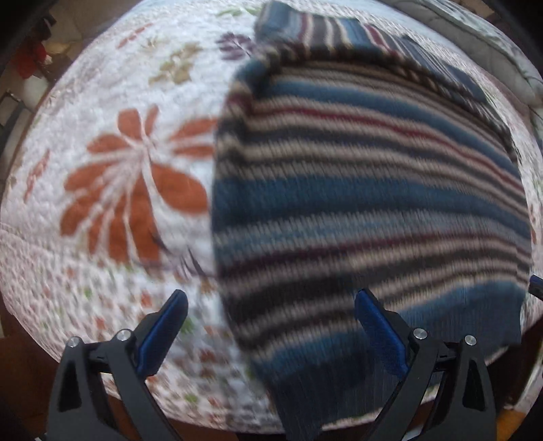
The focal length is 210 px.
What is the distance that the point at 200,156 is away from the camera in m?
0.149

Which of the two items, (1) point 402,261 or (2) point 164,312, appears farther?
(1) point 402,261

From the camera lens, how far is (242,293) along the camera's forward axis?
0.126 m

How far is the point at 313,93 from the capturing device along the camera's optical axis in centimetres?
15.5

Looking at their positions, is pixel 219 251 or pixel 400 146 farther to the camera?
pixel 400 146

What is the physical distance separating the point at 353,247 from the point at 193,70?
0.776 ft

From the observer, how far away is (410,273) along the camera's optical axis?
0.135 meters

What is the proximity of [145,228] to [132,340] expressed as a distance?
3.91 inches

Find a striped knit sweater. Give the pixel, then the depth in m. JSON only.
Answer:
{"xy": [356, 190], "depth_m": 0.141}

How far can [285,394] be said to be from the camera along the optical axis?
0.386 ft

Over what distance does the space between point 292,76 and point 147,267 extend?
0.208 metres

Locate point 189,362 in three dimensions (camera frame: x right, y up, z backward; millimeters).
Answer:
(-61, -100, -127)

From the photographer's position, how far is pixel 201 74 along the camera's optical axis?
0.167 m

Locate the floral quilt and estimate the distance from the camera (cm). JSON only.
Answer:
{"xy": [129, 176], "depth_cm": 14.2}

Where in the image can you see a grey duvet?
(492, 51)

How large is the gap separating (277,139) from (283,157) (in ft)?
0.050

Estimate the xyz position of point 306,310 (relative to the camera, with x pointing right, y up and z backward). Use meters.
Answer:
(0.023, -0.052, -0.127)

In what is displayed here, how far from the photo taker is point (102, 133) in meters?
0.149

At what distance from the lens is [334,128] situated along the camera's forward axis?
14.9 cm
